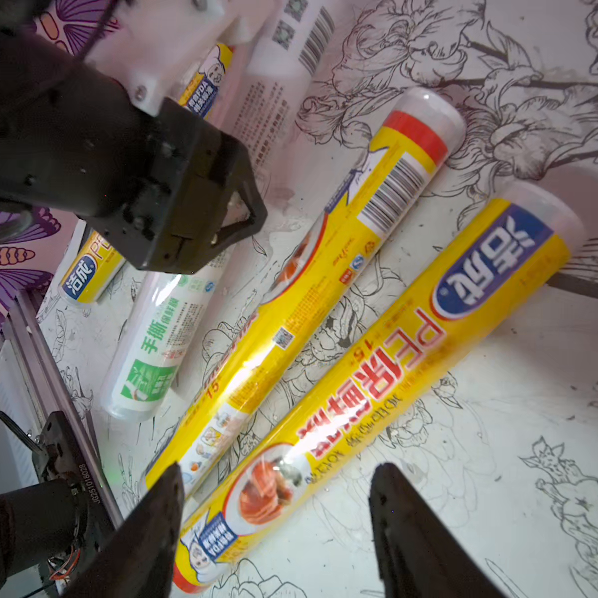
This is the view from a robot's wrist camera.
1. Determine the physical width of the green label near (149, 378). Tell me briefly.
To fit around the green label near (149, 378), the fingers should spread 2.9 centimetres.
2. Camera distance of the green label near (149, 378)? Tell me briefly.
The green label near (149, 378) is at a depth of 23.7 centimetres.
